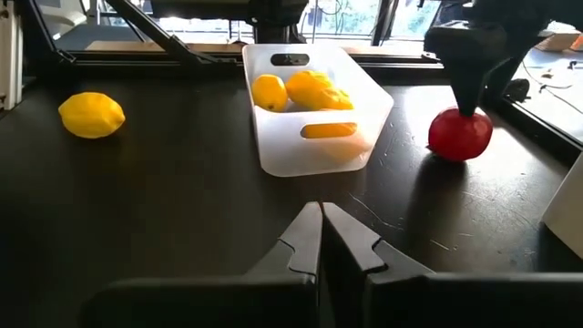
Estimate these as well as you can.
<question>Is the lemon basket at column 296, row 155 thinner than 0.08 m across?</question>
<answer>no</answer>
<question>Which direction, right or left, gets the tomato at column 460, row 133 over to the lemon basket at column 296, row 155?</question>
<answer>left</answer>
